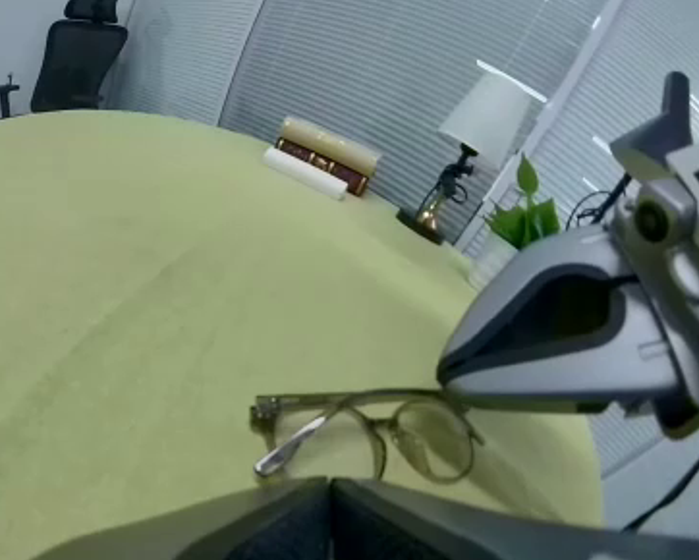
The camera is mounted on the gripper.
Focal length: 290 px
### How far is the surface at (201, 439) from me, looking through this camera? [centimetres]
Around 9.8 cm

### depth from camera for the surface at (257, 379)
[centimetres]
Around 13.7 cm

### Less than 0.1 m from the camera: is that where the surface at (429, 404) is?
No

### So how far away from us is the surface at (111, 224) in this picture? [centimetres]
Around 18.1 cm

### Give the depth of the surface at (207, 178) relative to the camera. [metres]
Around 0.342 m

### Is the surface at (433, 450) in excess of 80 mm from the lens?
Yes

